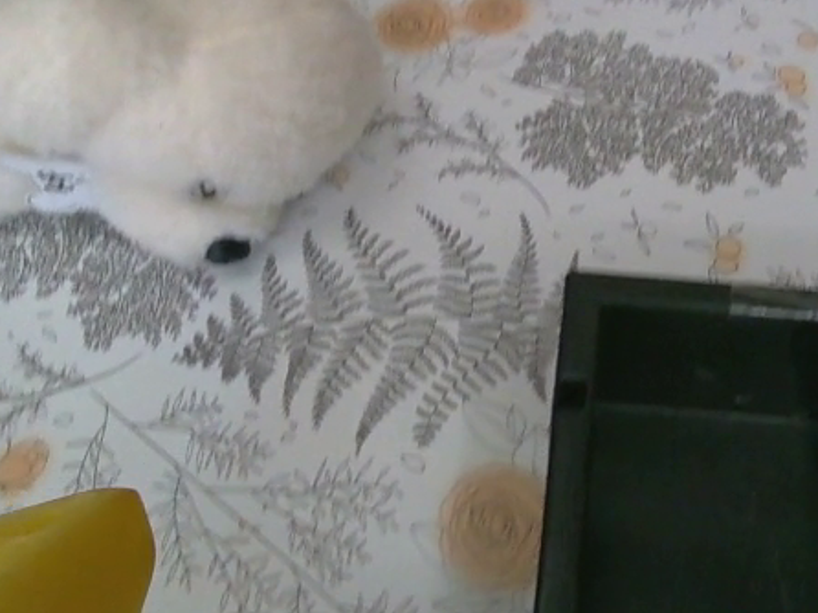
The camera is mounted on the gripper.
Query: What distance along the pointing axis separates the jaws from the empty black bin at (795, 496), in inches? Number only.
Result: 4.1
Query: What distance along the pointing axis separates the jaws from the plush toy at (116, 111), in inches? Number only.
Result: 5.6
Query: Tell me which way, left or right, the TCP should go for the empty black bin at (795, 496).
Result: right
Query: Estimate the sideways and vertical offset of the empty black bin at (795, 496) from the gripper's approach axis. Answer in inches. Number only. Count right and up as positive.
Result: 3.8, -3.8
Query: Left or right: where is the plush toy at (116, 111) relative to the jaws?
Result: left
